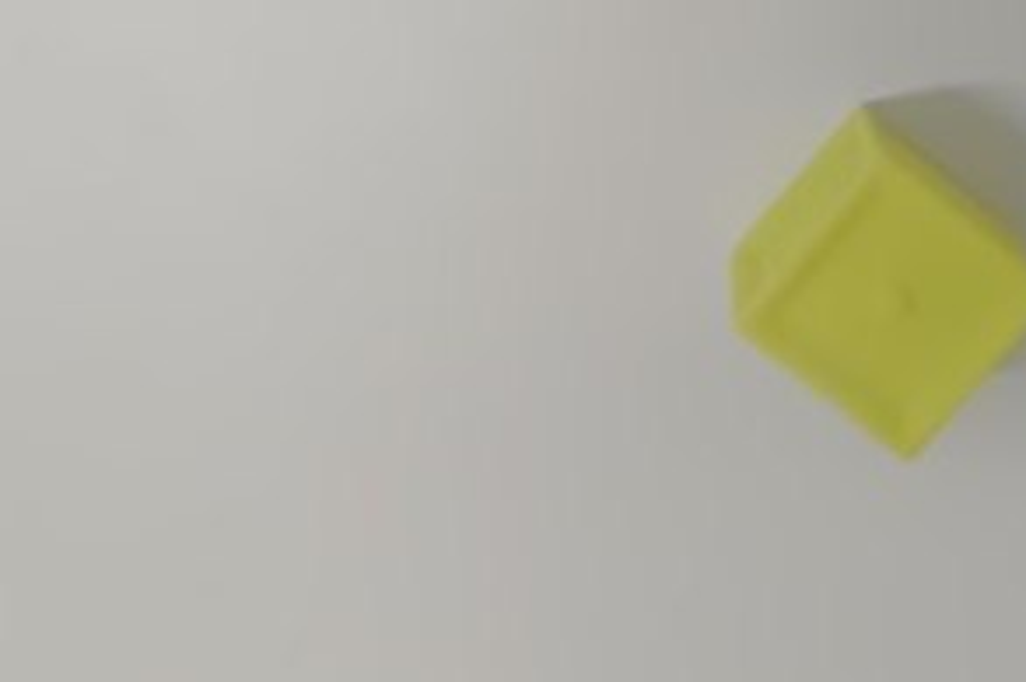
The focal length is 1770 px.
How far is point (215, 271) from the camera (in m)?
0.466
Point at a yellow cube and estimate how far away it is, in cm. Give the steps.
Pixel: (873, 281)
Endpoints: (781, 199), (983, 378)
Apparent size = √((983 − 781)² + (378 − 199)²) = 270 px
Real size ≈ 6.6 cm
Depth = focal length × real size ÷ apparent size = 1770 × 6.6 ÷ 270 = 43.3 cm
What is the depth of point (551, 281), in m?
0.466
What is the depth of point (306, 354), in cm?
47.1
